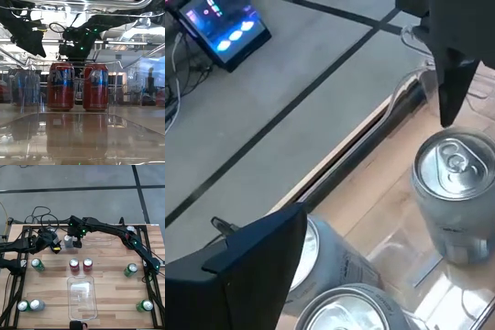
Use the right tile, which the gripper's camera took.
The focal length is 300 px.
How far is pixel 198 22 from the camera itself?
222.9cm

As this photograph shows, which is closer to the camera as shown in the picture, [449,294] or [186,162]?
[449,294]

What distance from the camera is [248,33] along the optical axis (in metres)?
2.451

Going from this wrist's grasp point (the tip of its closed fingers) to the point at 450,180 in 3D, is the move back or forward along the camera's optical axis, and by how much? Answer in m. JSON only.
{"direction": "forward", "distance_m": 0.069}

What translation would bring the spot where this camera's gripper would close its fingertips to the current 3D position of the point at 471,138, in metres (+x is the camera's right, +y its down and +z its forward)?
(0.066, -0.038, 0.078)

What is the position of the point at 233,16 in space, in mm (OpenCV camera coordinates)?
(-708, -1114, 2349)

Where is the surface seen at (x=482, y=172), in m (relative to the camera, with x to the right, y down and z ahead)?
(0.093, 0.005, 0.169)

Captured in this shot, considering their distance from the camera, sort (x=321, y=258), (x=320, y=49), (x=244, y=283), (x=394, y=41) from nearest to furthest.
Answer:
1. (x=244, y=283)
2. (x=321, y=258)
3. (x=394, y=41)
4. (x=320, y=49)

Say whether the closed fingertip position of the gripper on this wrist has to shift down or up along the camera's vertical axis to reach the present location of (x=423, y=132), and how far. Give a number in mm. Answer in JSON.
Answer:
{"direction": "up", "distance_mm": 60}

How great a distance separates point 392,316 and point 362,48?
2023 mm

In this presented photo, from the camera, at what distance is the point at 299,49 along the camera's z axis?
2.272 m

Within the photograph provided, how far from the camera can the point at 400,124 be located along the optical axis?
37.5 cm

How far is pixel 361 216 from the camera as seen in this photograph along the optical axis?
0.328 meters

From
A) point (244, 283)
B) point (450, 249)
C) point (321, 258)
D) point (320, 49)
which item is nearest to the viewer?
point (244, 283)

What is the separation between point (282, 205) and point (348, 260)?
6.82 inches

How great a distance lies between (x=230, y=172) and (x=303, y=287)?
5.734ft

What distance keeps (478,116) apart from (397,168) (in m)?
0.117

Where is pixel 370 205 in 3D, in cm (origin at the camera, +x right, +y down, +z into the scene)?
(4.6, 4.5, 33.2)

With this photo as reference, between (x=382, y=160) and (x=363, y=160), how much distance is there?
25 millimetres

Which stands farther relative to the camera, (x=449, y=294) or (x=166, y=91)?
(x=166, y=91)

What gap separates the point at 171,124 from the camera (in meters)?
2.394

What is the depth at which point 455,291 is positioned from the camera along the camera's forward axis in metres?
0.246

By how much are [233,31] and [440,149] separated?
2543 millimetres

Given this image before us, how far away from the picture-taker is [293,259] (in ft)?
0.318

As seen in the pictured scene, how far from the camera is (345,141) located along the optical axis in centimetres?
37.8

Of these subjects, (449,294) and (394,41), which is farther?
(394,41)

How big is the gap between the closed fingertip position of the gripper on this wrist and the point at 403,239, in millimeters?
200
